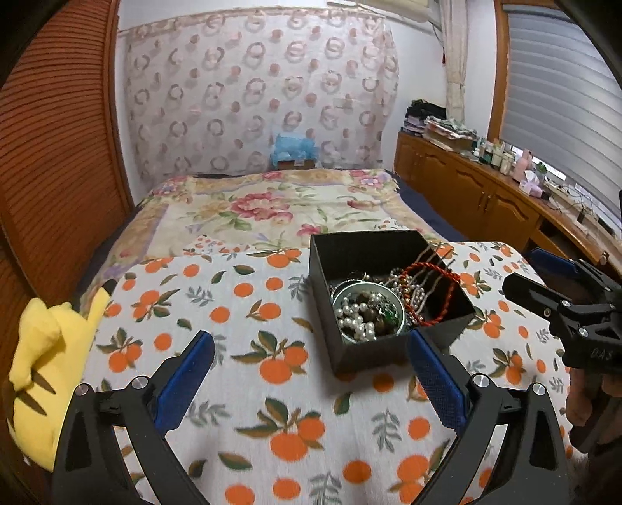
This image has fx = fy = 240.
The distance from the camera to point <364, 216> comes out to 98.2 cm.
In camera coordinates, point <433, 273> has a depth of 22.5 cm.
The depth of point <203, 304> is 23.8 cm.
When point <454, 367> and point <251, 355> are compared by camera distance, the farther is point <251, 355>.
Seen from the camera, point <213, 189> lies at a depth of 115.1 cm.
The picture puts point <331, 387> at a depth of 18.0 cm.
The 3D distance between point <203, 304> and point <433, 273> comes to 24.6 cm.
